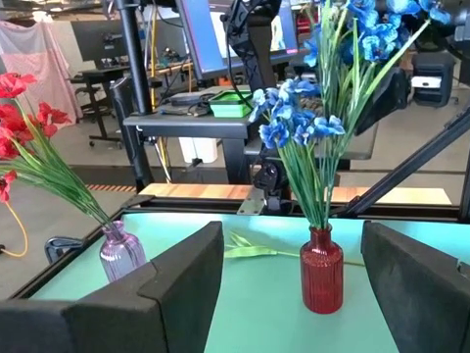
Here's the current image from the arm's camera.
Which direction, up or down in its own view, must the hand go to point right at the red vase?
Down

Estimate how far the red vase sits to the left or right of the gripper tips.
6.1 cm to the right

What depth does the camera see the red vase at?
41.8 cm

